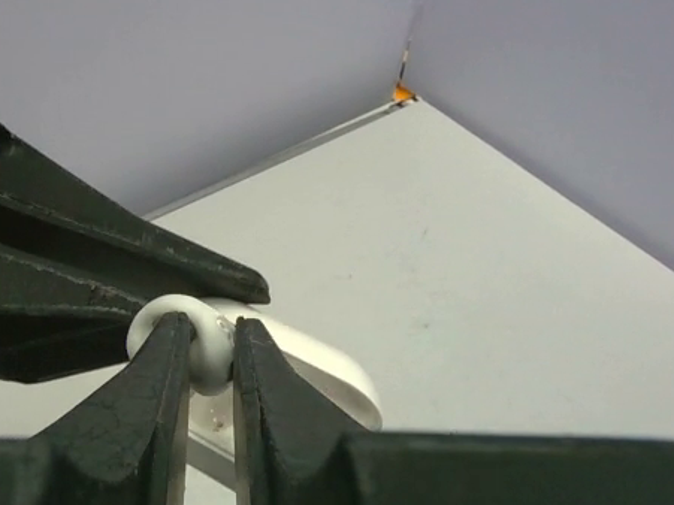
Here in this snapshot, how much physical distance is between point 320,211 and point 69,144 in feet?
0.985

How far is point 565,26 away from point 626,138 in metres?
0.141

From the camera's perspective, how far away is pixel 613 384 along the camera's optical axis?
673mm

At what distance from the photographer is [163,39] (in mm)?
659

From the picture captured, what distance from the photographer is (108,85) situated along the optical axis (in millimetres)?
644

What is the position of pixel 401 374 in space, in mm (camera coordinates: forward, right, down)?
(646, 58, 117)

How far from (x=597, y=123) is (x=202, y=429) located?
72.6 cm

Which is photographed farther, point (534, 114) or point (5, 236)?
point (534, 114)

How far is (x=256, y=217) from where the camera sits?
76.7 centimetres

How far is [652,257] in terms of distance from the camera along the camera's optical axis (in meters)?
0.799

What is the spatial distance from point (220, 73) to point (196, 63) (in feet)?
0.133

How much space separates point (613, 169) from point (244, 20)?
1.489 feet

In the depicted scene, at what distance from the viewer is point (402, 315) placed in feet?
2.280

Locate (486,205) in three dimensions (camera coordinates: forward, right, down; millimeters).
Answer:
(828, 175, -57)

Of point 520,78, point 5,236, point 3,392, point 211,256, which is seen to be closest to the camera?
point 5,236

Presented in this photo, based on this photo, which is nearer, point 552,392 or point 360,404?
point 360,404

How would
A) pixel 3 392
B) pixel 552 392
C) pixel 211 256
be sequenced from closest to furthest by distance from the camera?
pixel 211 256 → pixel 3 392 → pixel 552 392

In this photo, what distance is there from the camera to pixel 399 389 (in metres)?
0.634

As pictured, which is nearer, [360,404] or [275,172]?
[360,404]

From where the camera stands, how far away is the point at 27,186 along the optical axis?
14.8 centimetres

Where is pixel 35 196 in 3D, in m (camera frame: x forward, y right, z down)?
(0.149, -0.074, -0.014)

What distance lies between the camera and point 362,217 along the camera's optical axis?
0.789m

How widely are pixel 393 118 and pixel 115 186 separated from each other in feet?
1.321
